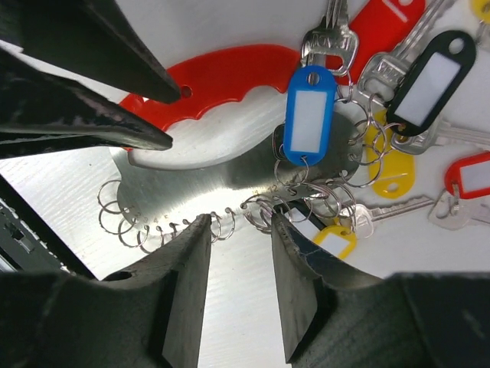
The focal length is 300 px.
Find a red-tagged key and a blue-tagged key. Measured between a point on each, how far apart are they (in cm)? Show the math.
Red-tagged key: at (383, 22), depth ≈ 12.9 cm
Blue-tagged key: at (311, 88), depth ≈ 14.0 cm
Gap in the image plane ≈ 3.9 cm
Depth gap = 14.0 - 12.9 = 1.1 cm
Straight-line distance = √(gap in the image plane² + depth gap²) = √(3.9² + 1.1²) = 4.1 cm
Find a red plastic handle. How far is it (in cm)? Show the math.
Pixel: (215, 78)
Edges: (202, 55), (217, 105)
Apparent size = √((217 - 202)² + (105 - 55)²) = 52 px
Physical size ≈ 2.5 cm
Distance = focal length × physical size / apparent size = 300 × 2.5 / 52 = 14.4 cm
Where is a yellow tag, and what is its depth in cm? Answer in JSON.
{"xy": [335, 239], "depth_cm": 17.7}
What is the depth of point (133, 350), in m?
0.053
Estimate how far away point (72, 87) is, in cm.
7.9
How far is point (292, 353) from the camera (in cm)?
8.5
